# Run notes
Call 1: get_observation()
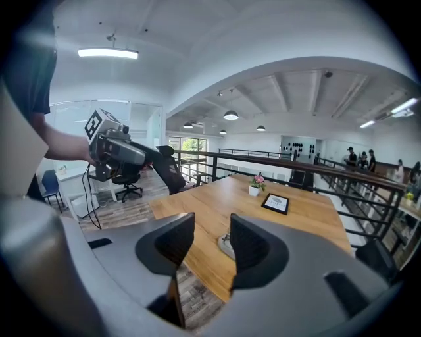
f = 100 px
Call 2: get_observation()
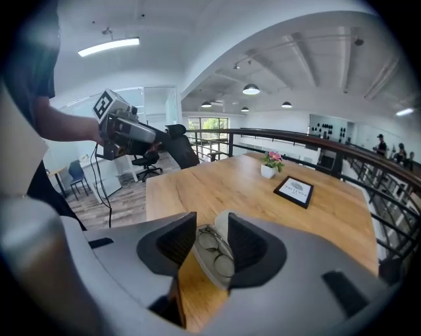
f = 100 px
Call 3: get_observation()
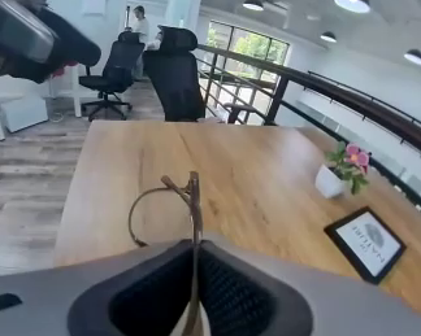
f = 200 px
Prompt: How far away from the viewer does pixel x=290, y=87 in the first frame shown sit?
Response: The distance from the camera to pixel x=290, y=87 in the first frame shown is 259.4 cm.

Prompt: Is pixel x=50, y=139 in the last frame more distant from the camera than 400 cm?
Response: No

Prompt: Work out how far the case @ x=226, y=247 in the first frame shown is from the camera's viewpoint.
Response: From the lens, the case @ x=226, y=247 in the first frame shown is about 26.6 cm away.

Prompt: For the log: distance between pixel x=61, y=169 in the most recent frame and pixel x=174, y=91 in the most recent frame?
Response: From pixel x=61, y=169 in the most recent frame to pixel x=174, y=91 in the most recent frame it is 110.6 cm.

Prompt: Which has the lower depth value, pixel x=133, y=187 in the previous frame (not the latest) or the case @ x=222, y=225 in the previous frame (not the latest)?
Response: Looking at pixel x=133, y=187 in the previous frame (not the latest) and the case @ x=222, y=225 in the previous frame (not the latest), what sits nearer the lens is the case @ x=222, y=225 in the previous frame (not the latest).

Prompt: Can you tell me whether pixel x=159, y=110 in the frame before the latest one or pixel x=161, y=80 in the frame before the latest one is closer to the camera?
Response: The nearer to the camera, of pixel x=159, y=110 in the frame before the latest one and pixel x=161, y=80 in the frame before the latest one, is pixel x=161, y=80 in the frame before the latest one.

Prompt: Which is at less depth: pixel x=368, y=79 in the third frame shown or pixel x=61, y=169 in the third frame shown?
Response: Between pixel x=368, y=79 in the third frame shown and pixel x=61, y=169 in the third frame shown, the one more in the foreground is pixel x=61, y=169 in the third frame shown.

